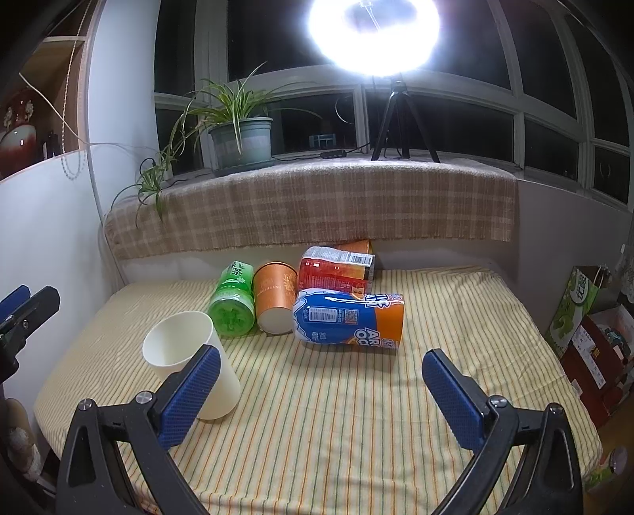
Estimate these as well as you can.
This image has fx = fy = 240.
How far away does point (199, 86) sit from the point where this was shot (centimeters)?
71

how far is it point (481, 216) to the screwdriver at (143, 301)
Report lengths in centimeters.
not found

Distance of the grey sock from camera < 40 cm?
no grey sock in view

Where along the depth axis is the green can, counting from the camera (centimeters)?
28

